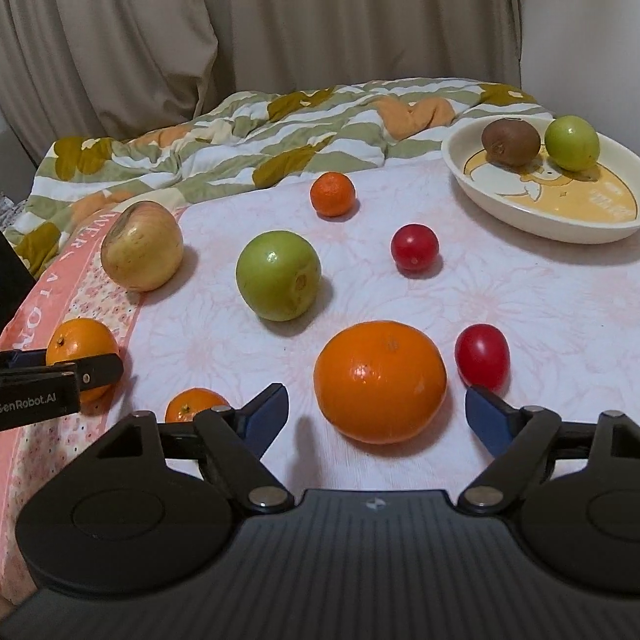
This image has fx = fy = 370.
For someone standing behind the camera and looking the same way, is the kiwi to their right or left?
right
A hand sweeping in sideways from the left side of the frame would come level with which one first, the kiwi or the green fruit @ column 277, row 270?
the green fruit
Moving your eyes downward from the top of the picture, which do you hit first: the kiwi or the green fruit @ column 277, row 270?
the kiwi
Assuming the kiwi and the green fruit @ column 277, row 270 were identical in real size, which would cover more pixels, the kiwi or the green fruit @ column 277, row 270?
the green fruit
